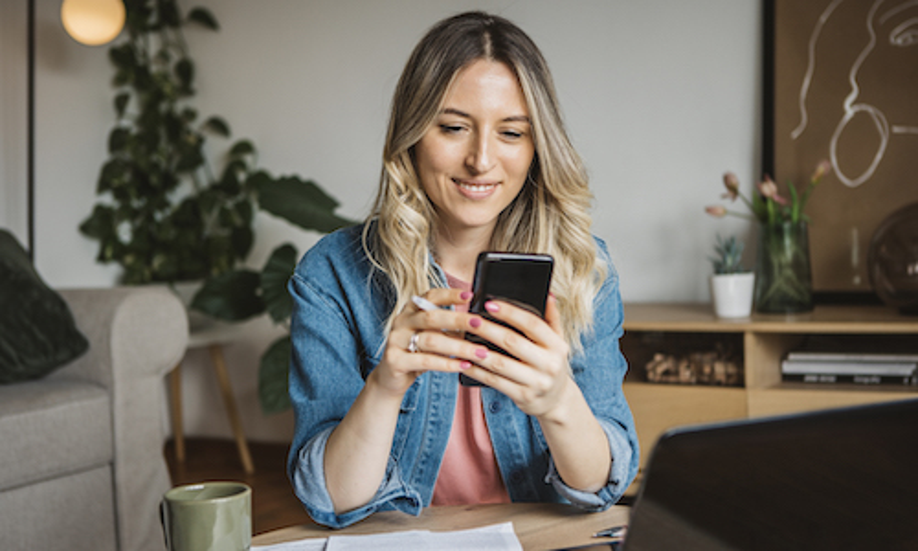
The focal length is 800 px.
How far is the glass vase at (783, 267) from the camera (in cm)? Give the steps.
Edge pixels: (783, 222), (786, 313)
Real size ~ 25.6 cm
Size in the image = sqrt((786 - 783)**2 + (313 - 222)**2) = 91 px
Distance = focal length * real size / size in the image = 800 * 25.6 / 91 = 225.1 cm
